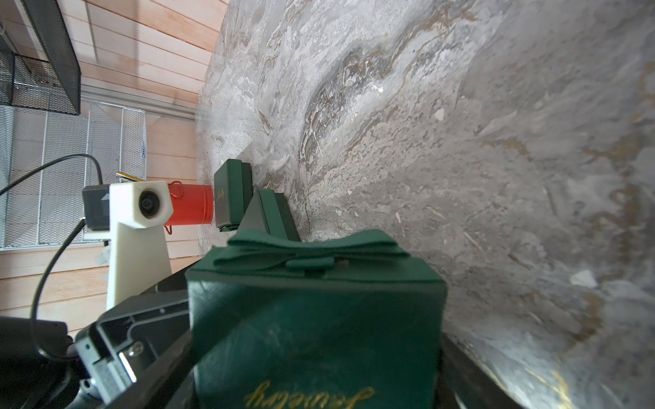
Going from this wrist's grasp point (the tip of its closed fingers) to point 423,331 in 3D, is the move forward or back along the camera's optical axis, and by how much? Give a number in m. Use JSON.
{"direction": "back", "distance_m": 0.025}

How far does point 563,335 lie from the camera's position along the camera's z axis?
8.9cm

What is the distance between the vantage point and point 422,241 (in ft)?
0.440

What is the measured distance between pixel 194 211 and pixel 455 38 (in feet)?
1.753

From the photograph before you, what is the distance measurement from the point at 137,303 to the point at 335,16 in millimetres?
241

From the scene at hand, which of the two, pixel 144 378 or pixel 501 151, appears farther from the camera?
pixel 501 151

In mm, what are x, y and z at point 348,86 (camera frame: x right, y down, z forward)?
(28, -86, 183)

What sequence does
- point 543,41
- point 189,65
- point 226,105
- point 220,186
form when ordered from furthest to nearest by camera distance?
point 189,65 > point 226,105 > point 220,186 > point 543,41

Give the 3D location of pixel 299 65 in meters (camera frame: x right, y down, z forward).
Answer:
(-0.015, -0.133, 0.240)

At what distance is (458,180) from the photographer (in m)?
0.119

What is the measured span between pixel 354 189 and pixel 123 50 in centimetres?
69.4

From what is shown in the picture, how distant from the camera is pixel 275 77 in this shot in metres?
0.284

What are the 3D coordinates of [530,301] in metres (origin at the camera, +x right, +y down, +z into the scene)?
(0.092, 0.039, 0.097)

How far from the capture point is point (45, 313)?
54.5cm

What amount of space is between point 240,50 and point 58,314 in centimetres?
72.4

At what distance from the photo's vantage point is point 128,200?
0.148m

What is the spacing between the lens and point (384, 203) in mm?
156

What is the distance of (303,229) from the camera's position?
0.234 metres

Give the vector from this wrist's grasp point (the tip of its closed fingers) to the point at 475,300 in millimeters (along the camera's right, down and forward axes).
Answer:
(79, -5, 17)

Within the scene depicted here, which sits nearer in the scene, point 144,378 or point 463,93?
point 144,378

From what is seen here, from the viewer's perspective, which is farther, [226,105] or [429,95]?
[226,105]

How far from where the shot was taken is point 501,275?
0.104 m

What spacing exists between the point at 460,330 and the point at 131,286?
19.8cm

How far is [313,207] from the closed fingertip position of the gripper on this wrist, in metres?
0.134

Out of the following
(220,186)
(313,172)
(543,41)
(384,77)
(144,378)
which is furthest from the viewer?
(220,186)

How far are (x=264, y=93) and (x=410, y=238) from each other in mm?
263

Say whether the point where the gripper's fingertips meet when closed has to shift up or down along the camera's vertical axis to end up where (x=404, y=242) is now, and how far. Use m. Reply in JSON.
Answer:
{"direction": "up", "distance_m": 0.027}
